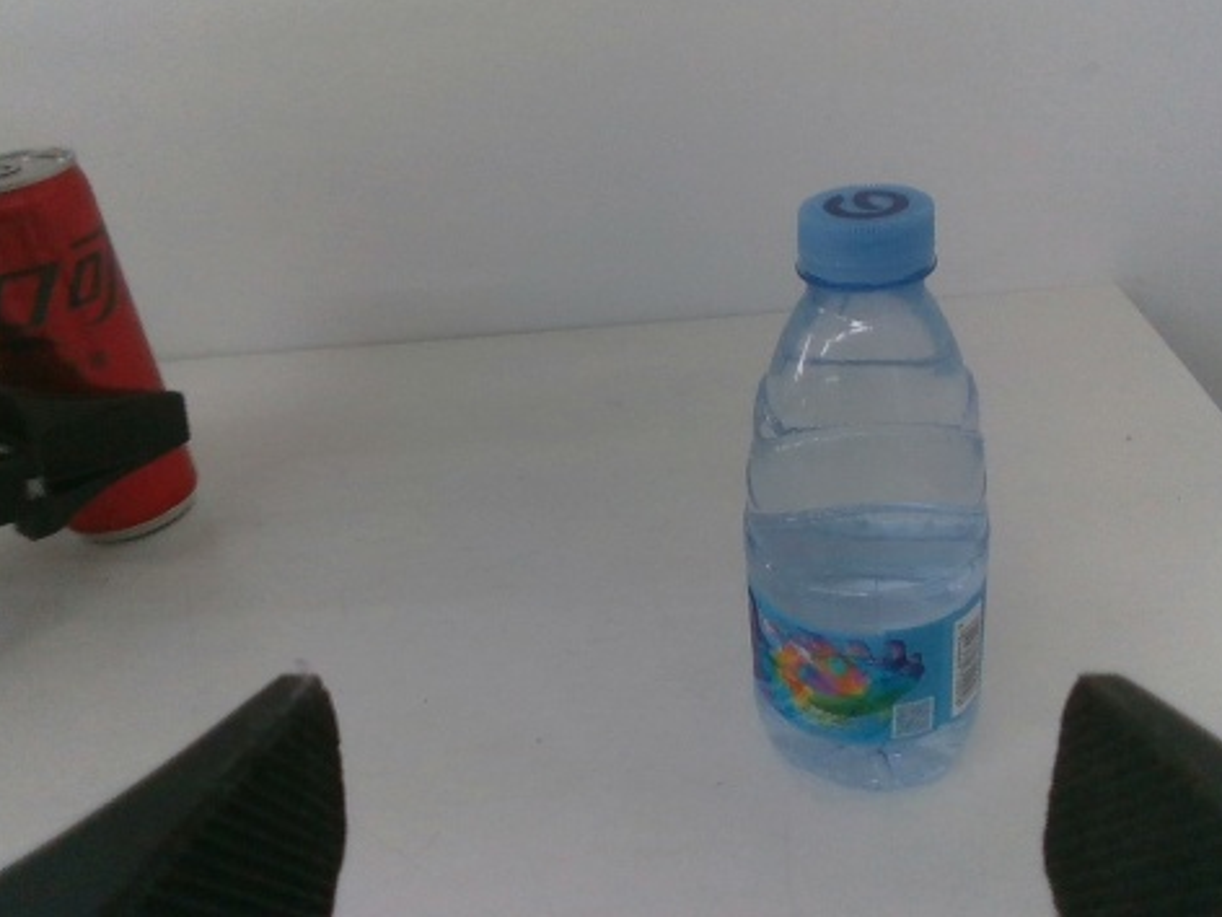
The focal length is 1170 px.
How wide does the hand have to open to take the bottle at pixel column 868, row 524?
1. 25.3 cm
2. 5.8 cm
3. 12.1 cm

2

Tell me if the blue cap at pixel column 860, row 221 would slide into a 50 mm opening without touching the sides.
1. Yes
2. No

1

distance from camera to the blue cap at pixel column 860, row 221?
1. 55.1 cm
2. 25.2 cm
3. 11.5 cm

2

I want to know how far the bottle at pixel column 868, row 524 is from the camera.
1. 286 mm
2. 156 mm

1

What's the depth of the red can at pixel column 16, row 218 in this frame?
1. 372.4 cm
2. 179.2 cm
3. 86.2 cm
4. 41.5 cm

4

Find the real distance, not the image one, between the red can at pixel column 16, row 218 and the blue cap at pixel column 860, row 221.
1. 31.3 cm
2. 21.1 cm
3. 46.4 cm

1

